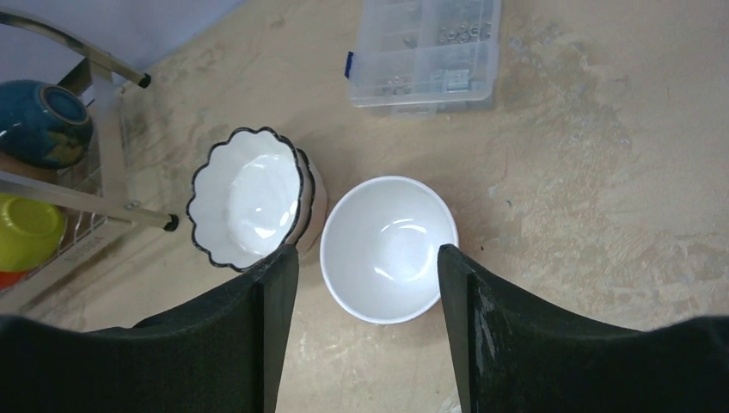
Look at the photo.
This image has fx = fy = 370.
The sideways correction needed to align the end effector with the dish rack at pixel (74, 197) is 31 cm left.
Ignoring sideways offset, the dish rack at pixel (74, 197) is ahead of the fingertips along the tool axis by 17 cm.
